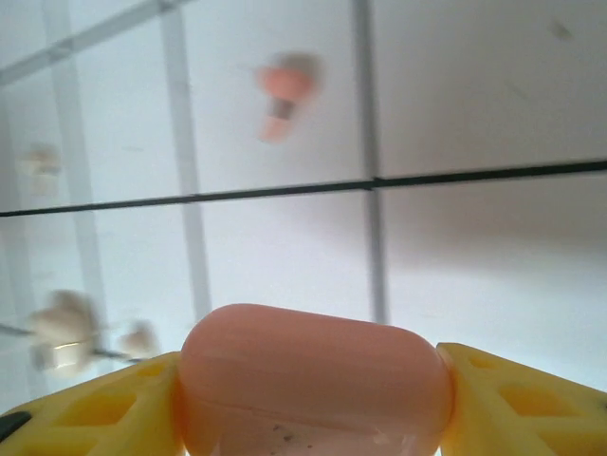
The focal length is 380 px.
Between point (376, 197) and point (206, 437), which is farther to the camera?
point (376, 197)

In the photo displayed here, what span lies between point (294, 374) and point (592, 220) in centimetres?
10.6

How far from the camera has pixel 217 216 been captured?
0.630 ft

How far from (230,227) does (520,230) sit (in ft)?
0.414

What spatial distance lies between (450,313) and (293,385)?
3.54 inches

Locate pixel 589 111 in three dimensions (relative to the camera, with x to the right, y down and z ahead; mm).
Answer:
(87, -37, 113)

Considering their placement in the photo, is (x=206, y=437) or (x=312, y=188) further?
(x=312, y=188)

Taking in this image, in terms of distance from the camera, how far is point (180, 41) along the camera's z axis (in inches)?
7.45

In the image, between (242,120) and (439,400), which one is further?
(242,120)

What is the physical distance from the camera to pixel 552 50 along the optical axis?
0.115 meters

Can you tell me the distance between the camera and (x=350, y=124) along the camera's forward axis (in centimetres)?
15.1

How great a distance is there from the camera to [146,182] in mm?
216

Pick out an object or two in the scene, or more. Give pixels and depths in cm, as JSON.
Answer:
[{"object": "pink earbud", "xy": [283, 87], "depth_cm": 16.3}, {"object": "salmon-pink charging case", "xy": [313, 375], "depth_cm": 7.2}]

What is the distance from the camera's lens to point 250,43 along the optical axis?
0.169 m

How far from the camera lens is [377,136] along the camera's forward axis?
14.6 centimetres

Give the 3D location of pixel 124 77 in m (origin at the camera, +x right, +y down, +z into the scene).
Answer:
(-0.103, -0.089, 0.214)

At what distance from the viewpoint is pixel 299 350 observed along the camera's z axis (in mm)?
75

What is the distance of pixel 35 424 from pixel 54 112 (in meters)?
0.256
